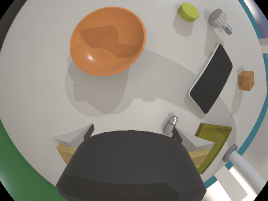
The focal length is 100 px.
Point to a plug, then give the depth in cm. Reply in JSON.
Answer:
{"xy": [170, 125], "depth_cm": 15.3}

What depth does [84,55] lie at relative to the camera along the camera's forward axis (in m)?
0.12

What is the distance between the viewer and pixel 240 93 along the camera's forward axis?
0.17 meters

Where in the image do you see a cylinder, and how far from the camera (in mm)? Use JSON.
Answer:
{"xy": [188, 12], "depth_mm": 101}

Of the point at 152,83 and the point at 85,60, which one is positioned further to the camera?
the point at 152,83

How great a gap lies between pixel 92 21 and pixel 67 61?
8.1cm

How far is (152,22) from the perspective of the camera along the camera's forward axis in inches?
4.92

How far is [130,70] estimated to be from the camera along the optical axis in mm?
145

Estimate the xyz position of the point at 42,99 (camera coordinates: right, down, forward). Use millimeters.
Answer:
(-200, -1, 147)

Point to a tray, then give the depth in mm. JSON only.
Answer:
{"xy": [213, 136], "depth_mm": 188}

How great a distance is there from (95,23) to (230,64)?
291mm

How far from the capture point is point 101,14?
0.10 metres

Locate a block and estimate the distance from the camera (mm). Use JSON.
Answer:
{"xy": [240, 80], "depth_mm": 144}

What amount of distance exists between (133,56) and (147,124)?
115 millimetres

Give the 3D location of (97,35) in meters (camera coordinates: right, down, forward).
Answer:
(-0.059, -0.104, 0.123)

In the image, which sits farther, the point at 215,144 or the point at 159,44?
the point at 215,144

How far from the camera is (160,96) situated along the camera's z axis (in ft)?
0.51

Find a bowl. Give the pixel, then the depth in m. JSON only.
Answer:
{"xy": [107, 41], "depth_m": 0.127}

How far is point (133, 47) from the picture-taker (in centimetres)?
12.5

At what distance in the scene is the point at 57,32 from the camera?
0.380 ft

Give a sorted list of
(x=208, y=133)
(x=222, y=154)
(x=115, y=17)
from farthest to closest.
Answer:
1. (x=222, y=154)
2. (x=208, y=133)
3. (x=115, y=17)

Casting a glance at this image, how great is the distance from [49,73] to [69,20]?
11.2 cm

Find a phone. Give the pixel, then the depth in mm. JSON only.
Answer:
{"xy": [211, 80], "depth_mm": 145}
